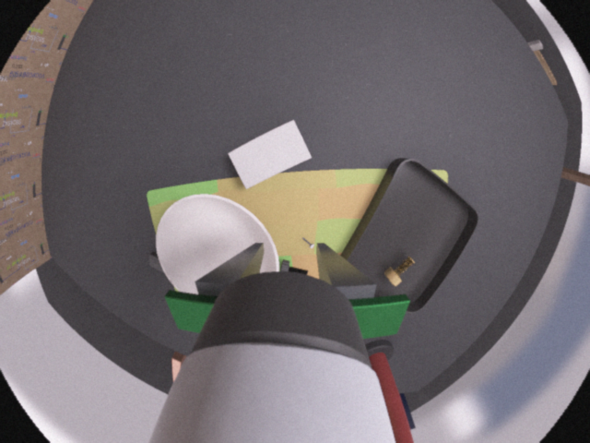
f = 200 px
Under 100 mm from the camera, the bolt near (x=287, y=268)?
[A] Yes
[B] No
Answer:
[B] No
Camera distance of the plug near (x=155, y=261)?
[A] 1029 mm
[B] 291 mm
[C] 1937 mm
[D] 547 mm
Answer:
[B] 291 mm
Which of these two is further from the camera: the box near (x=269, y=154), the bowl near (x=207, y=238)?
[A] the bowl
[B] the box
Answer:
[A] the bowl
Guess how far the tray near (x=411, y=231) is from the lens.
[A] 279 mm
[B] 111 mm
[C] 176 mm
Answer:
[A] 279 mm
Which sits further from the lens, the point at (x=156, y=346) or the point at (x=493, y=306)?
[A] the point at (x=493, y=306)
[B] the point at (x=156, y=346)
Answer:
[B] the point at (x=156, y=346)
